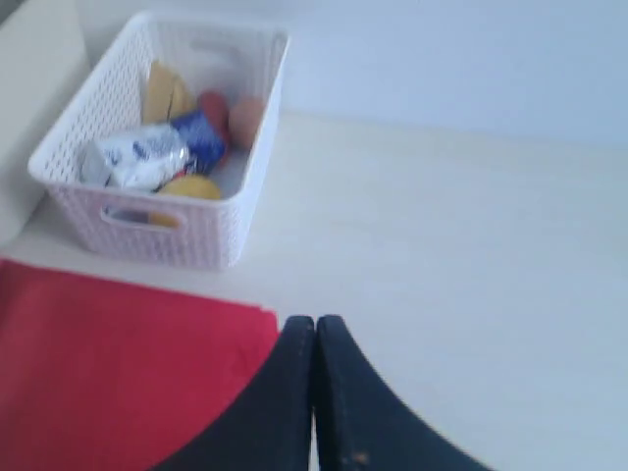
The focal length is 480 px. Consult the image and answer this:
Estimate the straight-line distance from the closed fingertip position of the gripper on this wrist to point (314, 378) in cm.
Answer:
2.1

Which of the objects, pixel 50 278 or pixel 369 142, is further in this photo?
pixel 369 142

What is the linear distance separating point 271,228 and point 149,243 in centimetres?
10.1

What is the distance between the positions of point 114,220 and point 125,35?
0.589 ft

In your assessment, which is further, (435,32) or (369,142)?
(369,142)

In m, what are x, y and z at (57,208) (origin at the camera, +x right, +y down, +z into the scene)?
(-0.215, -0.007, 0.412)

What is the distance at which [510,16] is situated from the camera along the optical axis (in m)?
0.408

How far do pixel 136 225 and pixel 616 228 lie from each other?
1.346 ft

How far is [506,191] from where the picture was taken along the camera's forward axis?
0.461m

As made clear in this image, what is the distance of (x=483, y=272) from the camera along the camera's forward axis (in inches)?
15.78

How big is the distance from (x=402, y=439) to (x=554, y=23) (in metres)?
0.435

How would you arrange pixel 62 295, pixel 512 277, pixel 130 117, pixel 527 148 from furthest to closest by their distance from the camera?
pixel 527 148 > pixel 130 117 > pixel 512 277 > pixel 62 295

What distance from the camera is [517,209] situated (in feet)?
1.467

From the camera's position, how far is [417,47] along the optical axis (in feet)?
1.447

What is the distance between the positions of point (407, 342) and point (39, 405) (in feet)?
0.802

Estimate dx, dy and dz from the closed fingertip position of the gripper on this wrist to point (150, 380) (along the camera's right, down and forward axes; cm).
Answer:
(-10.2, 7.2, 18.9)

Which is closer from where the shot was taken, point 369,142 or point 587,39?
point 587,39

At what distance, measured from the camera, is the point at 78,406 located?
29.7 centimetres

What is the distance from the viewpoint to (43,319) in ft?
1.085

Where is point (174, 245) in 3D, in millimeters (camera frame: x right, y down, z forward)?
(-103, 22, 364)

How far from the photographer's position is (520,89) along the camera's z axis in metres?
0.462

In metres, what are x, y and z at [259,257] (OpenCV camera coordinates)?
(-0.043, 0.034, 0.396)

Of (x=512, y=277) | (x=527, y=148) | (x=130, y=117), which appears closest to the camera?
(x=512, y=277)

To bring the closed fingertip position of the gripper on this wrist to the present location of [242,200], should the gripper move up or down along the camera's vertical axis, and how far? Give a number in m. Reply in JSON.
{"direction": "up", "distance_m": 0.043}

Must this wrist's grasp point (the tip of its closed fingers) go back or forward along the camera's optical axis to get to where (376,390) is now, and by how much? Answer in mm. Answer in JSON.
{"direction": "back", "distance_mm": 38}

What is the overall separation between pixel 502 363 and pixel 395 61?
0.912ft

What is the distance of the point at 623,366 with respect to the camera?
0.357 metres
